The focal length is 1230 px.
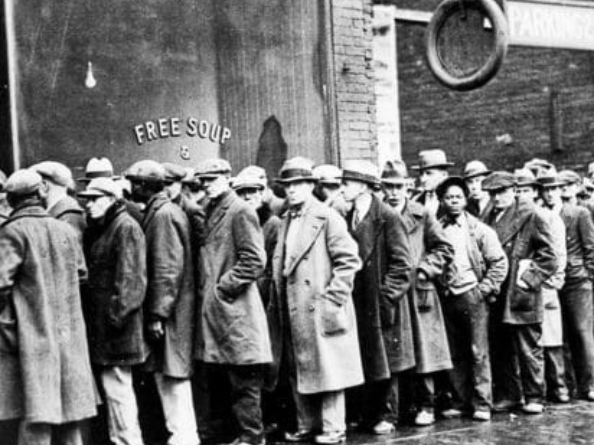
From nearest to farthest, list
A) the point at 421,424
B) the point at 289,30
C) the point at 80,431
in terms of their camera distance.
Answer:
1. the point at 80,431
2. the point at 421,424
3. the point at 289,30

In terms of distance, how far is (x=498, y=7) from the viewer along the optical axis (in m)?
11.7

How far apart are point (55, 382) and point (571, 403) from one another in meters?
4.93

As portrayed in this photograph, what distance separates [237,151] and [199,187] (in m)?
1.89

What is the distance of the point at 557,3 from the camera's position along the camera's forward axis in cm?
1222

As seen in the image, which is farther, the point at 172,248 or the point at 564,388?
the point at 564,388

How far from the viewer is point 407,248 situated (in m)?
9.32

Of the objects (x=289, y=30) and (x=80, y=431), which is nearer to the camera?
(x=80, y=431)

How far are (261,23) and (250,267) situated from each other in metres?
3.67

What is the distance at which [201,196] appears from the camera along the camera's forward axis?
363 inches

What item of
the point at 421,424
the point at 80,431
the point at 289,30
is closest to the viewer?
the point at 80,431

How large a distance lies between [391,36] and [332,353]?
17.8 ft

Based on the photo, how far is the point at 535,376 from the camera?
33.6ft

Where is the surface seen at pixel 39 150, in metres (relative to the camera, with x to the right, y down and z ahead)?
(-2.06, -0.58, 9.77)

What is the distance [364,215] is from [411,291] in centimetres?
71

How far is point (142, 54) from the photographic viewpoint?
10596mm

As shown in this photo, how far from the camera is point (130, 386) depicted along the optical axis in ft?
27.7

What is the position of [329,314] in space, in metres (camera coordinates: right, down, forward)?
(0.23, 0.66, 8.90)

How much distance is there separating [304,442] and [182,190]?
2.13 metres

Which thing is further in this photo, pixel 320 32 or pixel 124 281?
pixel 320 32

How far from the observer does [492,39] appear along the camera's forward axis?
11599 mm

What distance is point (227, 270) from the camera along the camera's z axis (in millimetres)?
8622

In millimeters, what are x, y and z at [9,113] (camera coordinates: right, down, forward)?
(-2303, -878, 9742)
